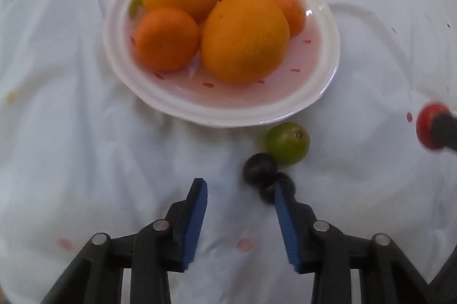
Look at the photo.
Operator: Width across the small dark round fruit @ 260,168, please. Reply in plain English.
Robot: It measures about 0.9 inches.
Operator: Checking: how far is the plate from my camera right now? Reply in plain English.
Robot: Around 5.6 inches.
